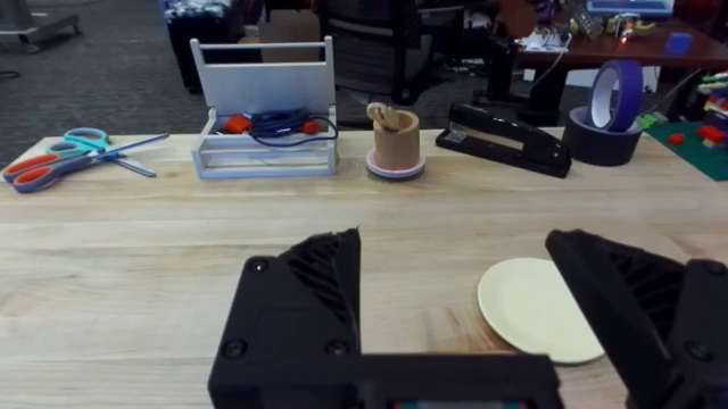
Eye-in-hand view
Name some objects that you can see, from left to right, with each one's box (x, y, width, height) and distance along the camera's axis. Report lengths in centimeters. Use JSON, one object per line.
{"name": "scissors", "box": [2, 134, 167, 59], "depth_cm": 54.8}
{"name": "scissors", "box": [47, 127, 109, 50], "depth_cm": 62.3}
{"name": "white wooden box", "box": [190, 36, 148, 142], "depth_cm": 58.5}
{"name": "dark blue cable", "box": [248, 109, 91, 39], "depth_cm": 56.5}
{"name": "black office chair", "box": [317, 0, 118, 106], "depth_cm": 183.1}
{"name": "scissors", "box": [366, 102, 33, 30], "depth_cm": 49.7}
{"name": "pink round coaster", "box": [366, 149, 59, 31], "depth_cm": 54.3}
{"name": "wooden cup", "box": [373, 110, 47, 60], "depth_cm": 52.1}
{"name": "black stapler", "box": [436, 105, 135, 73], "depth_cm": 54.9}
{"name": "cream round plate", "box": [478, 258, 126, 106], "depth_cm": 37.4}
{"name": "black tape roll", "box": [562, 107, 81, 59], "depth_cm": 55.9}
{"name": "blue tape roll", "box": [587, 60, 56, 72], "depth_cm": 52.4}
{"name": "green lego baseplate", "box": [645, 123, 83, 58], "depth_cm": 56.1}

